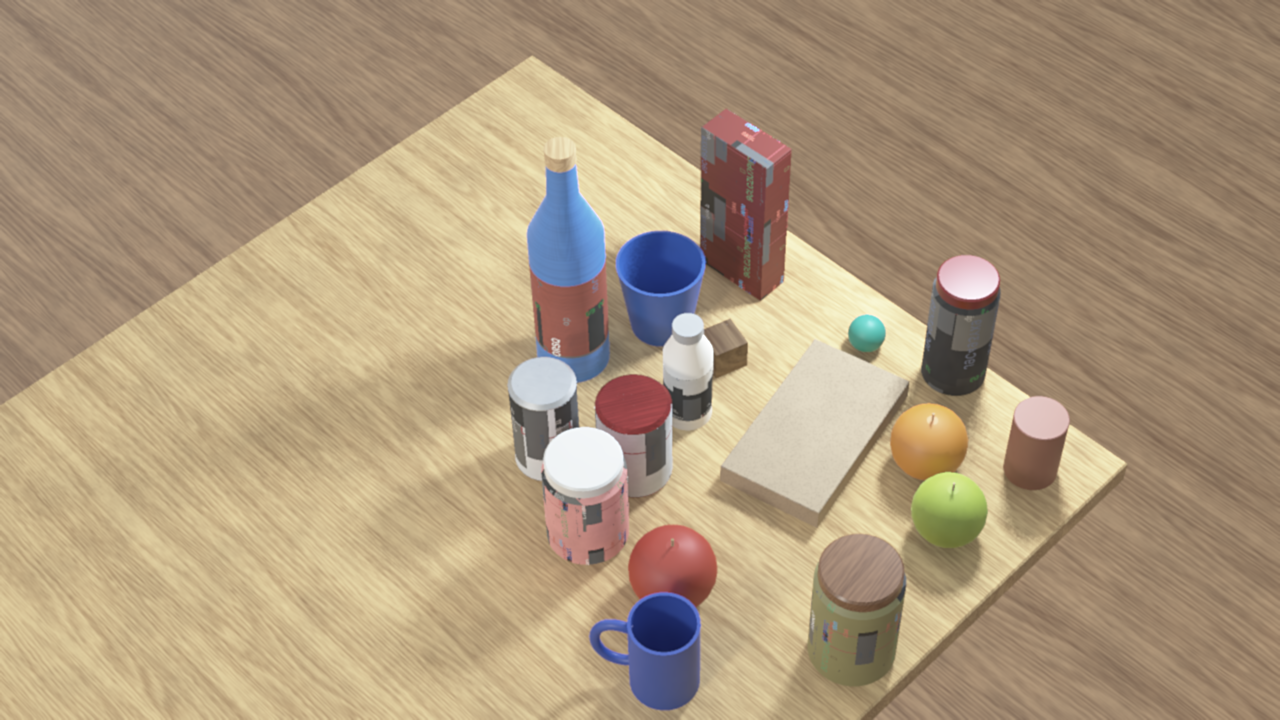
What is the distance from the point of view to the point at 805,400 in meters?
2.00

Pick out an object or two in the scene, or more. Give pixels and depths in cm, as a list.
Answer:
- cup (659,274): 209.5 cm
- cylinder (1036,443): 189.8 cm

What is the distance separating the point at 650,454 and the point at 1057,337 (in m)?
1.45

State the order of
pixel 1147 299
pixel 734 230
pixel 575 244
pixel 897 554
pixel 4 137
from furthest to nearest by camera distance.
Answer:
1. pixel 4 137
2. pixel 1147 299
3. pixel 734 230
4. pixel 575 244
5. pixel 897 554

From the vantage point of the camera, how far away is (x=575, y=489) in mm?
1816

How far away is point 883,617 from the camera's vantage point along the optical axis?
173.0 centimetres

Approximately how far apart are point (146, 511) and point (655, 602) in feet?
1.76

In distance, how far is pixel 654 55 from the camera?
11.933ft

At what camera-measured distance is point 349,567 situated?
6.274 ft

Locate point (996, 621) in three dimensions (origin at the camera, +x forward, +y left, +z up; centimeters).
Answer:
(285.0, -51.3, -37.6)

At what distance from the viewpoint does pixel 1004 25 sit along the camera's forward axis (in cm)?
367.3

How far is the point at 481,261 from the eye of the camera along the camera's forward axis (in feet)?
7.11

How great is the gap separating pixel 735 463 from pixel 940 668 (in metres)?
0.97

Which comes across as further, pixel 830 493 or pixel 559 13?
pixel 559 13

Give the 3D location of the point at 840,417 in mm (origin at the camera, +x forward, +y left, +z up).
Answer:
(1986, -201, -58)

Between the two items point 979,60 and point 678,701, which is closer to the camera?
point 678,701

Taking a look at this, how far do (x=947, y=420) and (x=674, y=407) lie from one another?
272 mm

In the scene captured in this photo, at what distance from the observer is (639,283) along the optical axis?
6.865 feet
